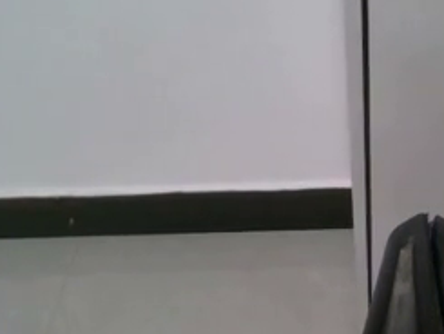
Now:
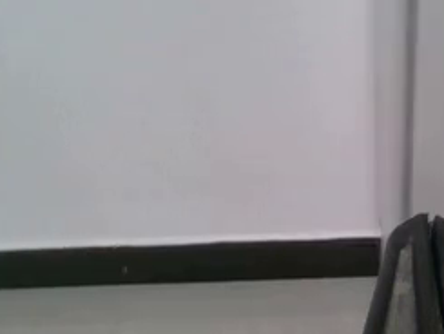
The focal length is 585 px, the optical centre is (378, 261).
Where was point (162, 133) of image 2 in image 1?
[92, 70]
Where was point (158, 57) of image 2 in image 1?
out of view
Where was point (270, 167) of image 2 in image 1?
[225, 111]
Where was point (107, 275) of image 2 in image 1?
[50, 227]
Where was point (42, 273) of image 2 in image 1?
out of view
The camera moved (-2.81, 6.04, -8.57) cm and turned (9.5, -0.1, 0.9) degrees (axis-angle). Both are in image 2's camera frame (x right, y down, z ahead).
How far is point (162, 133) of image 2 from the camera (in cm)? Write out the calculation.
Match in image 1: (92, 70)
Lens distortion: small
Without the rotation = (92, 70) rotated by (-9.5, 0.1, -0.9) degrees = (102, 177)
Parallax in x = 102 − 162 = -60 px
Pixels from centre = 102 − 378 = -276 px
Depth = (focal length × move right − pixels from centre × move ahead) / parallax = (585 × (-2.81) − (-276) × (-8.57)) / (-60) = (-1643.85 − 2365.32) / (-60) = -4009.17 / (-60) = 66.8 cm
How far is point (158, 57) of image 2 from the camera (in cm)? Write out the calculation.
Match in image 1: out of view, so can't triangulate
Depth ≈ 61.0 cm
